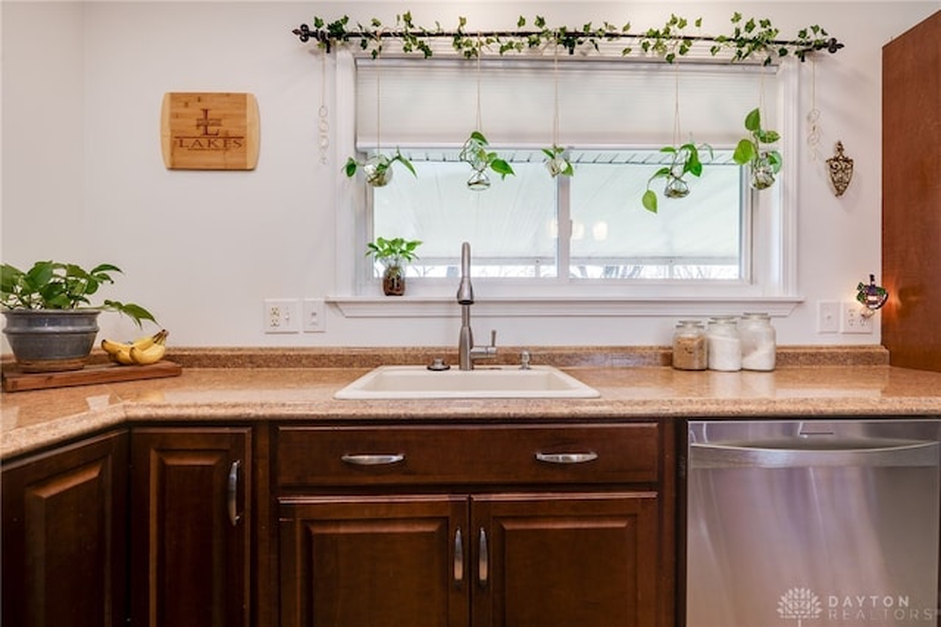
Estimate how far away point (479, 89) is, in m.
1.78
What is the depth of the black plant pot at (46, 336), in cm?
132.4
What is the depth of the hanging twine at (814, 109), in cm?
181.8
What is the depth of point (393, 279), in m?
1.78
